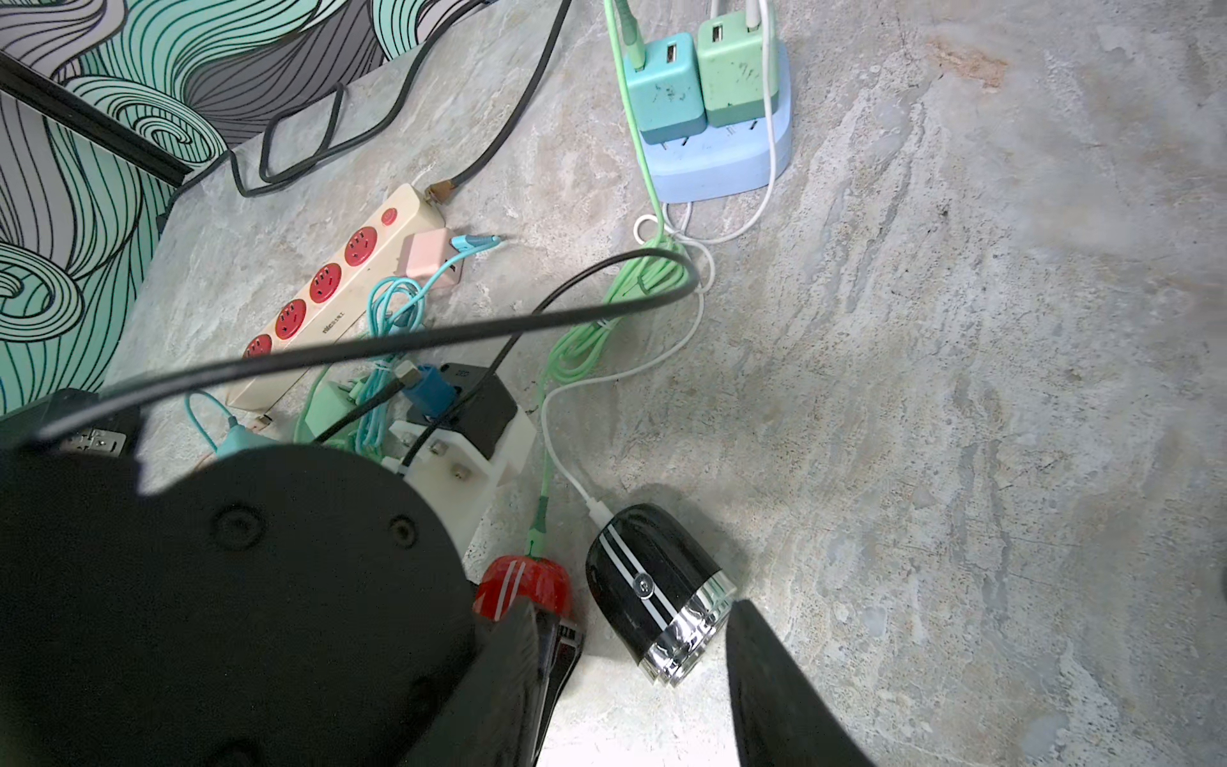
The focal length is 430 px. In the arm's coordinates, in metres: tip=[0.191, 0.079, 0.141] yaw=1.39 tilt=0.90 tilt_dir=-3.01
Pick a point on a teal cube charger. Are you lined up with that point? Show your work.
Teal cube charger: pixel (666, 94)
Spot straight below the gripper: (719, 592)
Offset right in the picture ≈ -0.004 m
Offset up in the picture ≈ 0.250 m
Picture right, in the arm's axes = (cos(yaw), sin(yaw)) = (cos(1.39), sin(1.39)) = (0.180, 0.984)
Picture up, in the arm's axes = (-sin(yaw), cos(yaw)) = (-0.984, 0.180)
Move = offset right · picture right + offset up · picture up = -0.004 · (0.180, 0.984) + 0.250 · (-0.984, 0.180) = (-0.247, 0.041) m
Goal = tip + move = (0.191, 0.079) + (-0.247, 0.041) = (-0.056, 0.120) m
Length of the move = √((-0.247)² + 0.041²) = 0.250 m
Lined up (within 0.02 m)? 0.250 ≥ 0.02, so no
